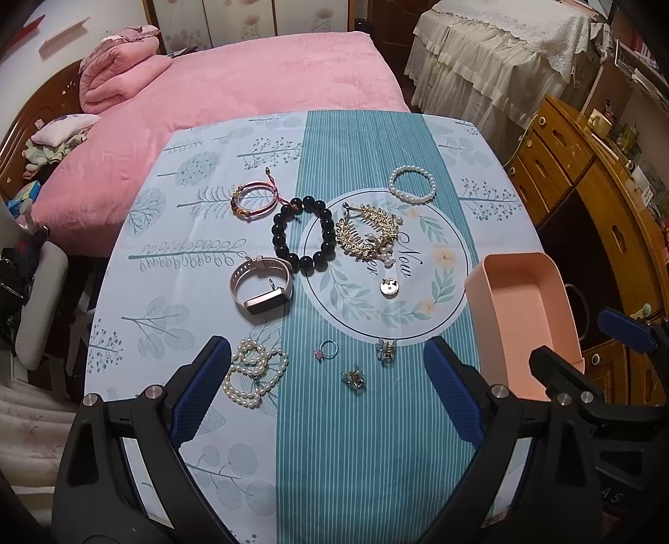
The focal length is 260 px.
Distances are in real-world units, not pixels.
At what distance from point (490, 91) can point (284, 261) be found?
1.22 metres

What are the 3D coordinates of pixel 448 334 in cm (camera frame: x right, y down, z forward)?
(12.8, 7.5, 24.3)

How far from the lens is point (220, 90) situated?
2.669 ft

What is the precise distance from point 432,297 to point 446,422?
0.14m

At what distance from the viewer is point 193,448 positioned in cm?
18.6

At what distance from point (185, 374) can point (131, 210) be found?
0.40 meters

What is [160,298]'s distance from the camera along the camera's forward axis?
0.27 meters

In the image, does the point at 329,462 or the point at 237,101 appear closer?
the point at 329,462

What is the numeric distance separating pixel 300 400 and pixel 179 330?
15.4 centimetres

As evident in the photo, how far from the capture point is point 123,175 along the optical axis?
58.7 cm

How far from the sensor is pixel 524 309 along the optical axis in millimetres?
250

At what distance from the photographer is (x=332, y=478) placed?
6.98 inches

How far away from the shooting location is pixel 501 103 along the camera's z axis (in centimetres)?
75.5

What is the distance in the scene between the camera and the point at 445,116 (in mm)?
1244

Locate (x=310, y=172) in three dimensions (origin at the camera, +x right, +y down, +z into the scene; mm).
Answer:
(-24, -132, 356)

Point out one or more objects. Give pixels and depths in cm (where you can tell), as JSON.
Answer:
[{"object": "gold hair comb", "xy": [368, 234], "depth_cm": 29.7}, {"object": "round pearl bracelet", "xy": [412, 184]}, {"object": "patterned tablecloth", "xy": [376, 460], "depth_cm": 18.6}, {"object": "pink smart band", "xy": [263, 288]}, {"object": "pink bed", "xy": [234, 88], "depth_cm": 81.2}, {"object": "round charm", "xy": [389, 288], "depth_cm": 26.6}]

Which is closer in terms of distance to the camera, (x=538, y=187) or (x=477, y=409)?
(x=477, y=409)

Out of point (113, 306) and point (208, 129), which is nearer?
point (113, 306)
